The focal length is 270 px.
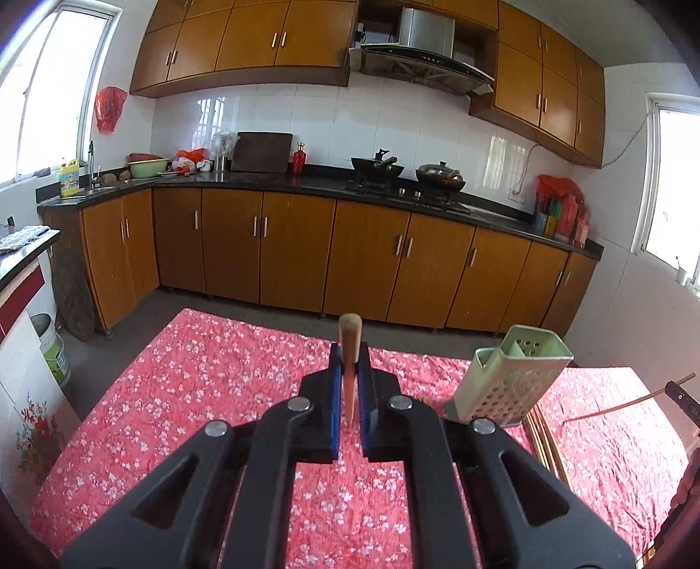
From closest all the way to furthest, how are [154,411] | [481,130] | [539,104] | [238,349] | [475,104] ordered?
[154,411]
[238,349]
[539,104]
[475,104]
[481,130]

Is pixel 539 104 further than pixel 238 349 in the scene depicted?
Yes

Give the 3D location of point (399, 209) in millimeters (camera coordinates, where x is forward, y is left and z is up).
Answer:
(1312, -255, 387)

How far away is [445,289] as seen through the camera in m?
1.507

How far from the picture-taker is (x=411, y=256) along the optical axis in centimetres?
142.3

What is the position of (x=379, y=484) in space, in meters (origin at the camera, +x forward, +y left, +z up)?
(0.234, -0.034, -0.217)

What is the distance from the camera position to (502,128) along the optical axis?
1543 millimetres

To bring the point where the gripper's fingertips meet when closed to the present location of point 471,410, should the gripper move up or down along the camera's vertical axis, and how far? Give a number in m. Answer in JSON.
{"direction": "down", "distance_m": 0.124}

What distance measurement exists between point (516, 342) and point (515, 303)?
1.508m

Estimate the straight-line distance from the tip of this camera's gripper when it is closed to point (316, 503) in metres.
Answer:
0.202

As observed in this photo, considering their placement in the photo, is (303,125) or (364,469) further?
(303,125)

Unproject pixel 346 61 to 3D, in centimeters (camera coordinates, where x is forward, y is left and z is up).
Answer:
(115.7, 1.5, 129.7)

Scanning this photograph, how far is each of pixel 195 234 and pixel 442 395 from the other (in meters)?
1.525

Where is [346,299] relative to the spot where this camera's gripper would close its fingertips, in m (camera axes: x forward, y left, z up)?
(1.421, 0.012, -0.042)

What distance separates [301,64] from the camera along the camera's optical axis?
113.0 cm

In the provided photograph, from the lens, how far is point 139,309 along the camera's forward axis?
1.304 meters

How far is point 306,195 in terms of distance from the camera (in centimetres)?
128.6

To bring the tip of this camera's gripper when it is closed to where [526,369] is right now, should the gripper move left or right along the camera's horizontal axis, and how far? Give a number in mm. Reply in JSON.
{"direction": "right", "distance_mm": 207}

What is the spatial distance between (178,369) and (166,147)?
2233 millimetres

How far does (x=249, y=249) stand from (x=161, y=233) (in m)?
0.648

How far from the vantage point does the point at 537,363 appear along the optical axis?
247 millimetres

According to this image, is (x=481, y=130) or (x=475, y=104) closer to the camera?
(x=475, y=104)

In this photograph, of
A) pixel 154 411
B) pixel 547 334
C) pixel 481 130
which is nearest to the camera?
pixel 154 411

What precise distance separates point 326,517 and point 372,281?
1338mm

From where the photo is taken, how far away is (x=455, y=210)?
1402 mm

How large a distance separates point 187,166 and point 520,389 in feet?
6.972

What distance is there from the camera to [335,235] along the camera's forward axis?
4.524 feet
